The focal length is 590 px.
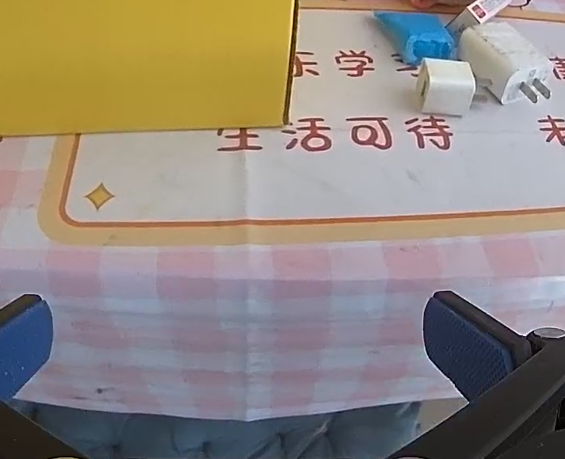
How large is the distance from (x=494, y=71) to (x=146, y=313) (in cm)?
24.7

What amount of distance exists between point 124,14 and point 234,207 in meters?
0.105

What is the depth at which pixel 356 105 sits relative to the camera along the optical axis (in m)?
0.336

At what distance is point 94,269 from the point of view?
0.847ft

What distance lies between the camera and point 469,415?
7.6 centimetres

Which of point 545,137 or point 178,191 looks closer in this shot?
point 178,191

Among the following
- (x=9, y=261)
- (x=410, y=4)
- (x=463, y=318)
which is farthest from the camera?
(x=410, y=4)

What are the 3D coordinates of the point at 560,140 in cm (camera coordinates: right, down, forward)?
(17.1, -5.0, 33.2)

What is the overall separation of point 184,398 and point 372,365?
0.120 meters

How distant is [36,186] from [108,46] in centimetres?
8.2

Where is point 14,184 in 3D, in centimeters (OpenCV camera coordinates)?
(-13.8, -2.1, 28.3)

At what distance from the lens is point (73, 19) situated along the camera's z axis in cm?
24.5

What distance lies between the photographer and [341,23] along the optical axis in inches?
15.27

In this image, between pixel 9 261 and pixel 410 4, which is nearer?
pixel 9 261

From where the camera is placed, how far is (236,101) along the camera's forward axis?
0.300 meters

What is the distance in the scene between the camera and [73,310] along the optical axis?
272mm

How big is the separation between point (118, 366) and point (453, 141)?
22.7 centimetres

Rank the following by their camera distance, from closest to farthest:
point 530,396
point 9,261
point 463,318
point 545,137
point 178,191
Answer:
point 530,396
point 463,318
point 9,261
point 178,191
point 545,137

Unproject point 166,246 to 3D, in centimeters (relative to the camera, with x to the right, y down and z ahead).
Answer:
(-5.3, 0.8, 26.9)

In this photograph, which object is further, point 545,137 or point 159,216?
point 545,137

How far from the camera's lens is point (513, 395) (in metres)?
0.080

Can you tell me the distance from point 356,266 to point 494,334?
0.525 ft

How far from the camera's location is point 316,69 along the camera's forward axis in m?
0.355
